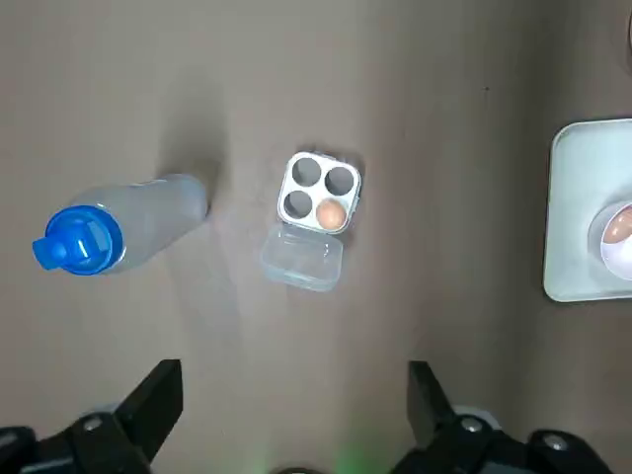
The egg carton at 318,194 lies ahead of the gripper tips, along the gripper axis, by 0.394 metres.
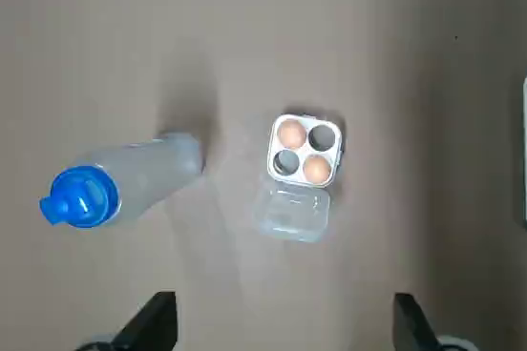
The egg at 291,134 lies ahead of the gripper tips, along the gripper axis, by 0.401 metres.
